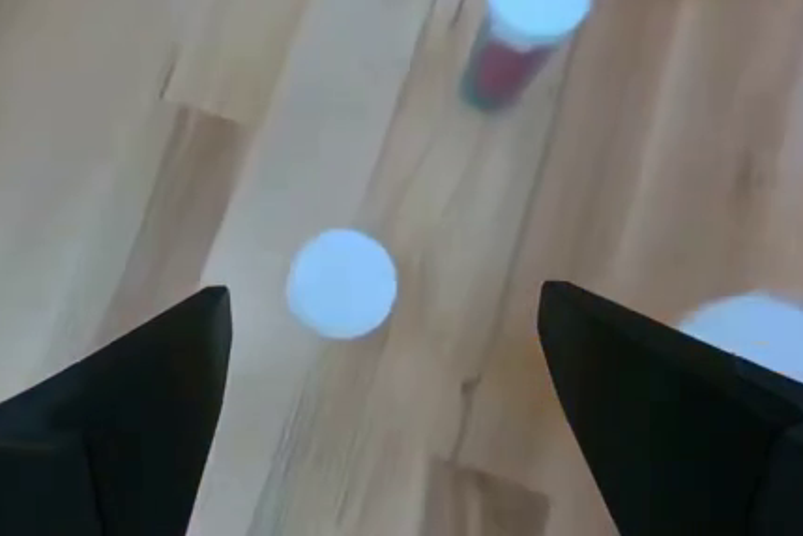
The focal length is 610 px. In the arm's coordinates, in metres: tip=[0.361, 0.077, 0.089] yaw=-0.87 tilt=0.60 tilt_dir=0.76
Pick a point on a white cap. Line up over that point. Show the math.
White cap: at (343, 267)
Going straight down, the gripper lands at: (375, 322)
Gap right in the image ≈ -0.007 m
Gap up in the image ≈ 0.013 m
Image right, in the arm's axes = (cos(yaw), sin(yaw)) = (cos(-0.87), sin(-0.87)) = (0.645, -0.764)
Image up, in the arm's axes = (-sin(yaw), cos(yaw)) = (0.764, 0.645)
Move = gap right · image right + gap up · image up = -0.007 · (0.645, -0.764) + 0.013 · (0.764, 0.645) = (0.005, 0.014) m
Target = tip + move = (0.361, 0.077) + (0.005, 0.014) = (0.366, 0.091) m
Length of the move = √(0.005² + 0.014²) = 0.015 m
Already lined up (within 0.02 m)? 0.015 < 0.02, so yes
